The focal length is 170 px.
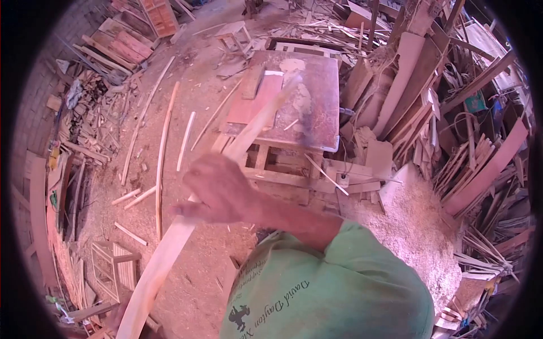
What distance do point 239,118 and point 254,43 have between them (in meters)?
1.83

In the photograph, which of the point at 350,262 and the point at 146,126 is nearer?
the point at 350,262

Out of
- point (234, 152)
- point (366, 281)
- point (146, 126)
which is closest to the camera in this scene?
point (366, 281)

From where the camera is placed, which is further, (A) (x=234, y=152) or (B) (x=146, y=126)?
(B) (x=146, y=126)

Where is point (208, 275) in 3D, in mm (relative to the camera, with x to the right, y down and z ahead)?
(-646, 968, 1349)

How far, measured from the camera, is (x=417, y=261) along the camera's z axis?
88.1cm

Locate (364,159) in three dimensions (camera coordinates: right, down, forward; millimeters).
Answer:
(725, -122, 1304)

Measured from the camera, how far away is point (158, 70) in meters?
1.97

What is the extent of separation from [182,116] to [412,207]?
2.60 m

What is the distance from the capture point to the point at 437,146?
47.67 inches

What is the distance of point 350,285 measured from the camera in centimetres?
17.0

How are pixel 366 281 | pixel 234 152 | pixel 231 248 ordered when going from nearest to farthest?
pixel 366 281 < pixel 234 152 < pixel 231 248

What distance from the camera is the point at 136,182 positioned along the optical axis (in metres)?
1.59

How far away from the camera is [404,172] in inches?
53.16

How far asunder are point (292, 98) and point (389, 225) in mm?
1282

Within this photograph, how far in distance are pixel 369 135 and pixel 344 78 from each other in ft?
2.73

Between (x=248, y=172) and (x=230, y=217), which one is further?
(x=248, y=172)

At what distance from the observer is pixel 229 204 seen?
10.18 inches

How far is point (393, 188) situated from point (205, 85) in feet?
7.73

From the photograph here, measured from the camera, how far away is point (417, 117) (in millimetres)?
860

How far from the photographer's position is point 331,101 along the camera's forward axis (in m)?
0.82

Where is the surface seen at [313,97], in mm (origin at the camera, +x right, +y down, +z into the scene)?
(196, -403, 838)

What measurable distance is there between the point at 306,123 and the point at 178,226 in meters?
0.73
